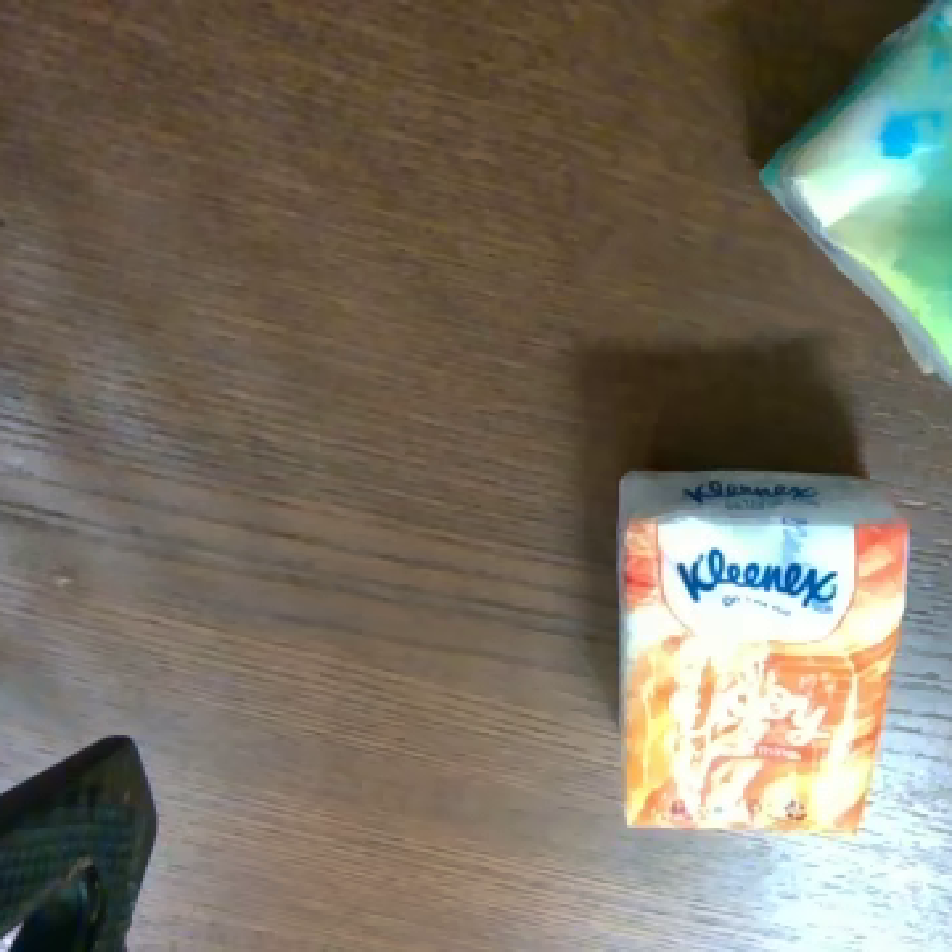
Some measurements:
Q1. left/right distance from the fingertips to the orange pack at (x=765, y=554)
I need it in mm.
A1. 34 mm right

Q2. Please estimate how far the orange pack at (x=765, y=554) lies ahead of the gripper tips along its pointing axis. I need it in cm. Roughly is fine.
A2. 6 cm

